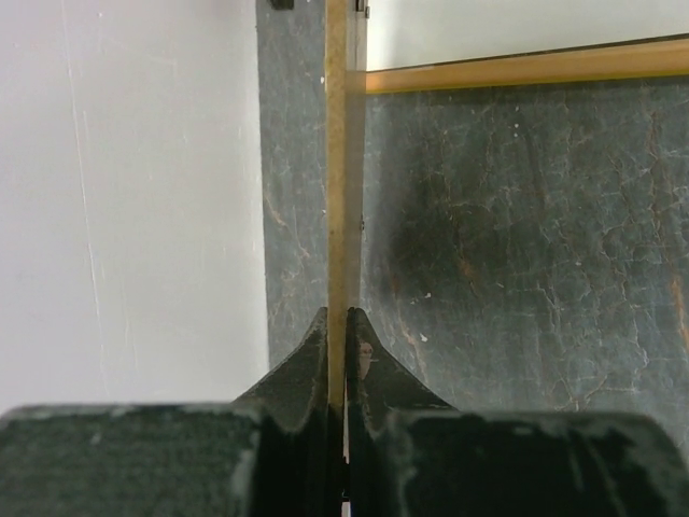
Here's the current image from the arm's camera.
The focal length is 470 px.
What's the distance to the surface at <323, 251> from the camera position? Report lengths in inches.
23.8
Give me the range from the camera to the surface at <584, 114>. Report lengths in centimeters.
33.9
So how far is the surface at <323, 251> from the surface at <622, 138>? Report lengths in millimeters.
367
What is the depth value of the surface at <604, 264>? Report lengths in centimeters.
34.2
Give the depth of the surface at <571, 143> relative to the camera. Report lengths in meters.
0.349
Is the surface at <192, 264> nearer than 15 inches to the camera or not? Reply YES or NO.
NO.
